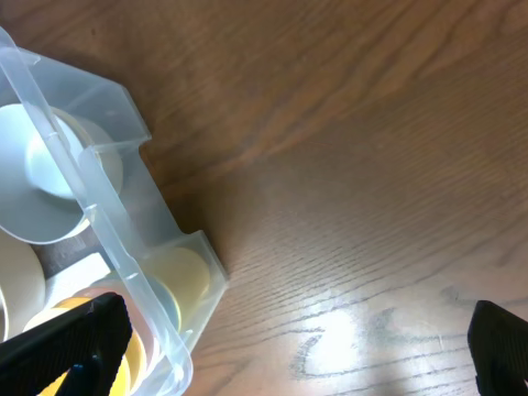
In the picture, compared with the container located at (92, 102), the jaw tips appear lower.
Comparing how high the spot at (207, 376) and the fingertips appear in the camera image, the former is lower.
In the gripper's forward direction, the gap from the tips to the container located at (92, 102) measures 0.25 meters.
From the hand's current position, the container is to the left.
